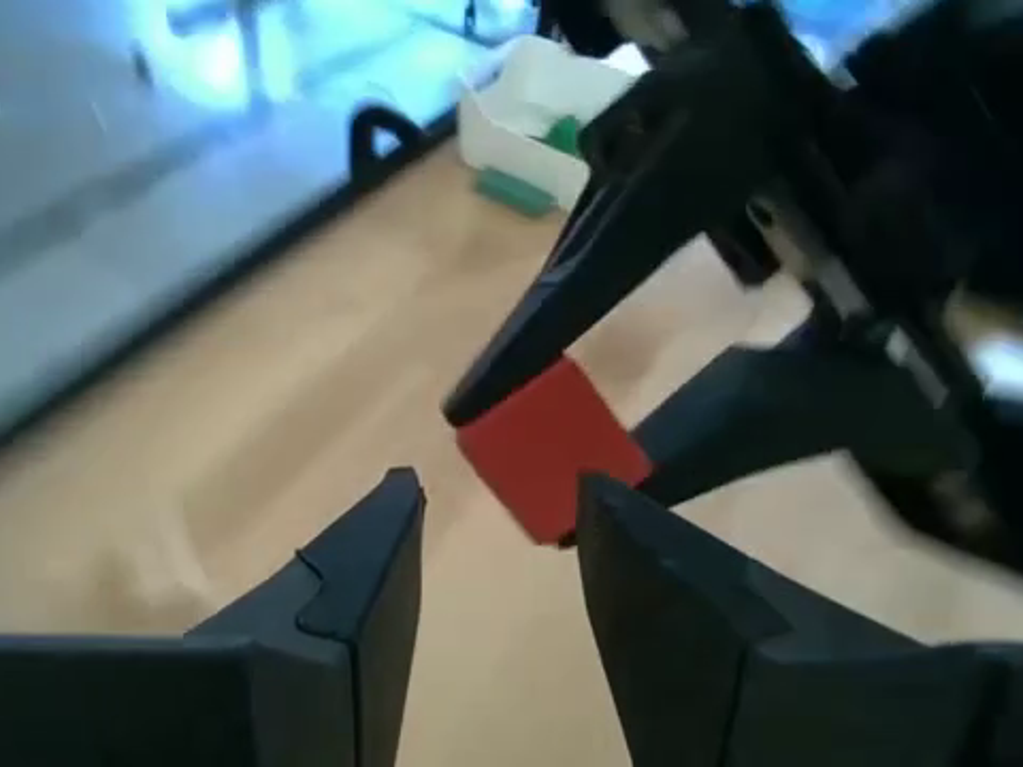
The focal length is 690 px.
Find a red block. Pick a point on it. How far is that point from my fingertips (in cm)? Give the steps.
Where the fingertips would meet: at (492, 512), depth ≈ 11.0 cm
Red block: at (546, 437), depth ≈ 14.2 cm
Ahead = object depth − fingertip depth = 14.2 − 11.0 = 3.2 cm
Right of the fingertips ≈ 1.4 cm
Down from the fingertips ≈ -1.0 cm
Distance = √(ahead² + right² + down²) = √(3.2² + 1.4² + (-1.0)²) = 3.6 cm
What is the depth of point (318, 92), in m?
2.54
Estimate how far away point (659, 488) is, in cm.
14.7
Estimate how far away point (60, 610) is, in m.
0.37
